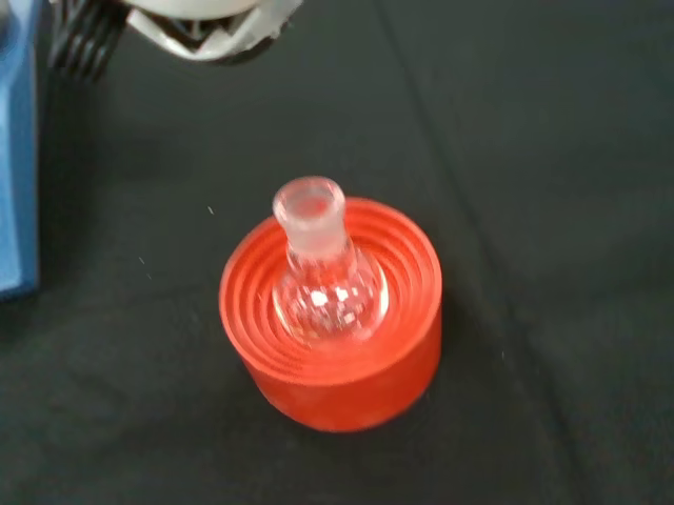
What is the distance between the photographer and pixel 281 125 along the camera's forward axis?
1.358ft

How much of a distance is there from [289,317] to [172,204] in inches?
5.69

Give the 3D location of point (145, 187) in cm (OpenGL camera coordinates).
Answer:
(-11.8, 4.0, -39.4)

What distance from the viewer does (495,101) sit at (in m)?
0.403

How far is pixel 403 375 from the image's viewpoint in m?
0.261

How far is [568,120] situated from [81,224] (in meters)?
0.294

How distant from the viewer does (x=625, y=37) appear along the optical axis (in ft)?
1.396

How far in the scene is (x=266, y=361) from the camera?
25.9cm

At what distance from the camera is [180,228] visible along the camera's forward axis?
1.213 feet

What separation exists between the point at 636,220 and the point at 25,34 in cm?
38.4

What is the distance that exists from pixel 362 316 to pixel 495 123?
178 mm

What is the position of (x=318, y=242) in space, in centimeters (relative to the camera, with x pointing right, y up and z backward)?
(-0.8, 0.4, -24.7)

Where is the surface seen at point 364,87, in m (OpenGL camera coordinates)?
(0.016, 0.110, -0.426)

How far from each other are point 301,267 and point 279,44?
261 millimetres

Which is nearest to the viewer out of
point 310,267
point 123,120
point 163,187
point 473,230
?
point 310,267

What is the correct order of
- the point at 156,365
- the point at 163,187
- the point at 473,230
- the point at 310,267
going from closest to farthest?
the point at 310,267
the point at 156,365
the point at 473,230
the point at 163,187

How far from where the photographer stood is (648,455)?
0.864ft

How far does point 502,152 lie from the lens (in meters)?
0.376

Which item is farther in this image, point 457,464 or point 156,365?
point 156,365

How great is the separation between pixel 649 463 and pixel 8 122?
360 millimetres

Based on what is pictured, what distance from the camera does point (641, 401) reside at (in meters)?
0.277

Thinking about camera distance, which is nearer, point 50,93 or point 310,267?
point 310,267

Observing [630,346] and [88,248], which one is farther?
[88,248]
